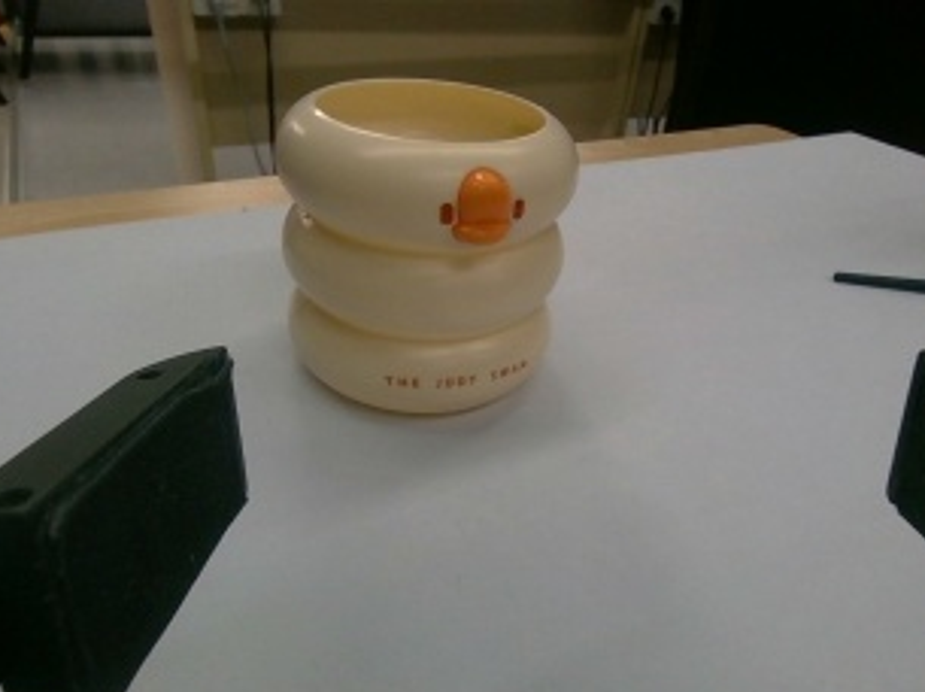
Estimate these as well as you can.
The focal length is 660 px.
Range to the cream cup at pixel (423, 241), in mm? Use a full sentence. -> From the lens, the cream cup at pixel (423, 241) is about 198 millimetres away.
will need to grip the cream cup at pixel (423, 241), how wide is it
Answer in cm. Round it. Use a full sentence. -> The width across the cream cup at pixel (423, 241) works out to 10 centimetres.
